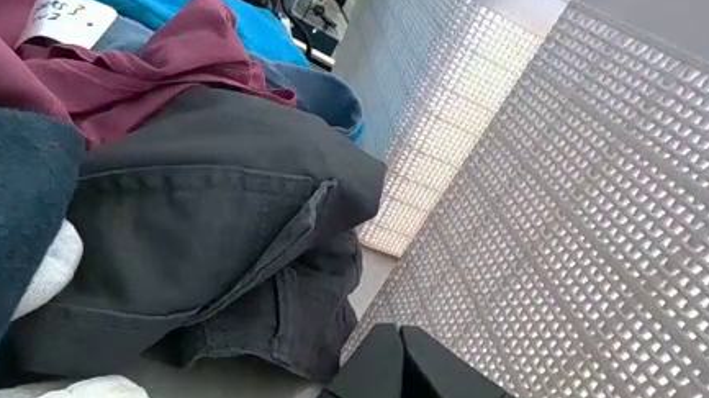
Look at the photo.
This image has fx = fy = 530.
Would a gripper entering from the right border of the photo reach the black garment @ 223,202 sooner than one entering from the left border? no
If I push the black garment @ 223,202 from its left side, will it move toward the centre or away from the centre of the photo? toward the centre
